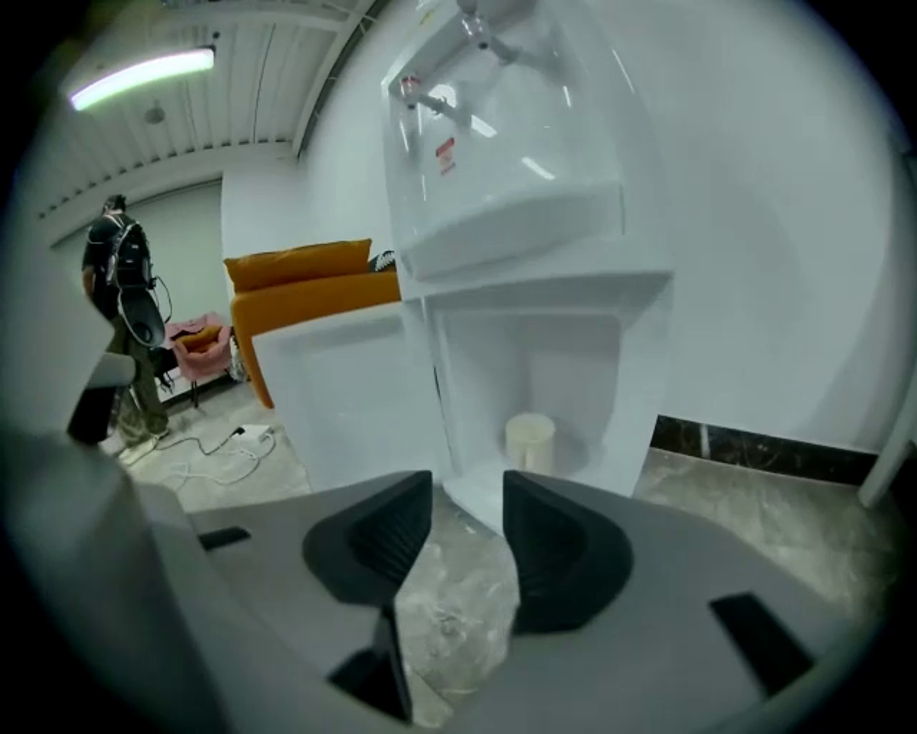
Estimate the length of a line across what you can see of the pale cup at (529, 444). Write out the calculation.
Real size ≈ 7.4 cm
Endpoints: (506, 444), (553, 444)
Apparent size = 553 - 506 = 47 px
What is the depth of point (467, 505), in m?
0.34
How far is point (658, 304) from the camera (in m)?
0.12
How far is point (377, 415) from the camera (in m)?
0.38
